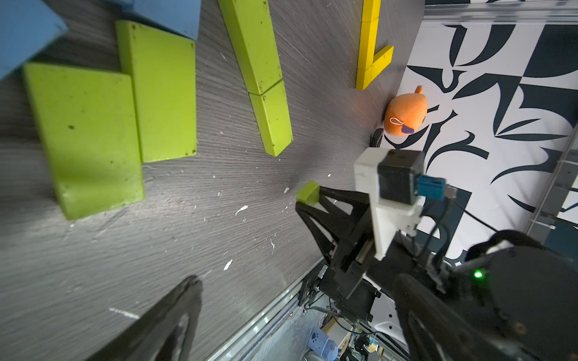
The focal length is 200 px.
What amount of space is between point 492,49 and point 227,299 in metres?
0.893

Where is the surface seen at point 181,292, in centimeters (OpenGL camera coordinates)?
(-4.5, -4.5, -8.1)

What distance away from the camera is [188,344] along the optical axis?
3.29 inches

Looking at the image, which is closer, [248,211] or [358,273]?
[358,273]

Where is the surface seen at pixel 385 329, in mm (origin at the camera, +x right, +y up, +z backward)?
(180, -290, -401)

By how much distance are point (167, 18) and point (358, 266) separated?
20.3 centimetres

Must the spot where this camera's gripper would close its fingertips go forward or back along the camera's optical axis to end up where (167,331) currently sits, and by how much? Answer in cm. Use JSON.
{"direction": "back", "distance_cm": 2.4}

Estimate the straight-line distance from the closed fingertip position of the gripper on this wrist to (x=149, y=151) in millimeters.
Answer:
98

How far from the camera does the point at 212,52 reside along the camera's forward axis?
130 mm

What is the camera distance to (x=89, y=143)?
0.281ft

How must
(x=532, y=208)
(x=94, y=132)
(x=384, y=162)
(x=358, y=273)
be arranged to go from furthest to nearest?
(x=532, y=208) → (x=358, y=273) → (x=384, y=162) → (x=94, y=132)

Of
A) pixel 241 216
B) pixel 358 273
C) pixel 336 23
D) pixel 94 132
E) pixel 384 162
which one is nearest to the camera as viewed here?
pixel 94 132

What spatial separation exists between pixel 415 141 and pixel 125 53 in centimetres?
77.7

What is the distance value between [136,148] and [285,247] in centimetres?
25.8

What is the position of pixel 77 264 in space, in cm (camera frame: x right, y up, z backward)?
(-11.5, -4.5, -10.8)

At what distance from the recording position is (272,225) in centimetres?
26.6

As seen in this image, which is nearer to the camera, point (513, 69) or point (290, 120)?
point (290, 120)

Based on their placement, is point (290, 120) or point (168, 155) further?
point (290, 120)

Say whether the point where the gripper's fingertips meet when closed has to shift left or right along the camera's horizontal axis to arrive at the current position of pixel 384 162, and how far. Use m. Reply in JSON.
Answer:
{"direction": "right", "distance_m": 0.066}

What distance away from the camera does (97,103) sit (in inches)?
3.30

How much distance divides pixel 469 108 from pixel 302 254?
659 millimetres

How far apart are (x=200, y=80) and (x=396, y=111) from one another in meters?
0.543

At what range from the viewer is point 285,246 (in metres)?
0.320

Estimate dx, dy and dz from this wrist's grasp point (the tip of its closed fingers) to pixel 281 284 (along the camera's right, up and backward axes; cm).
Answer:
(-2.1, -13.2, -26.1)

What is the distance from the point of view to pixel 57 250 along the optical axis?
0.326ft

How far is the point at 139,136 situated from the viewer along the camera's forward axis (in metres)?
0.100

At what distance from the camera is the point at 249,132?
7.06 inches
